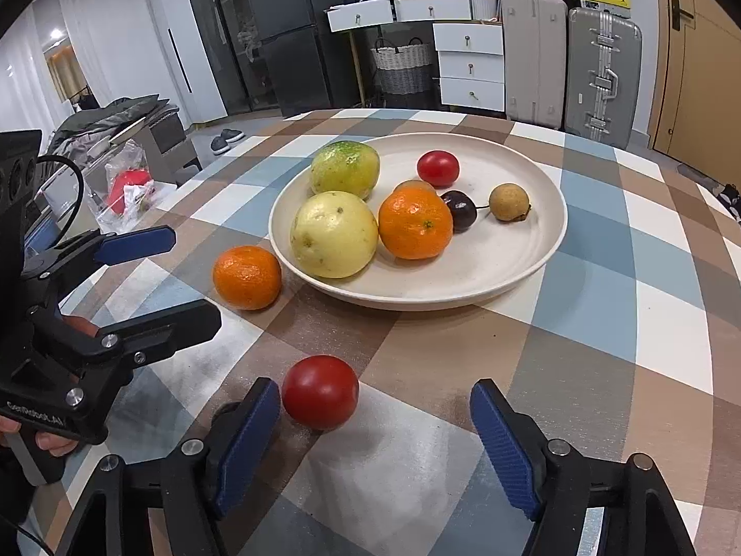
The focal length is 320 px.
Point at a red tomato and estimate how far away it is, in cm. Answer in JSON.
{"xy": [320, 391], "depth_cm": 11.6}
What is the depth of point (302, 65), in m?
1.572
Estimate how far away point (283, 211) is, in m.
0.206
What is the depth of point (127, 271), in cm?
24.8
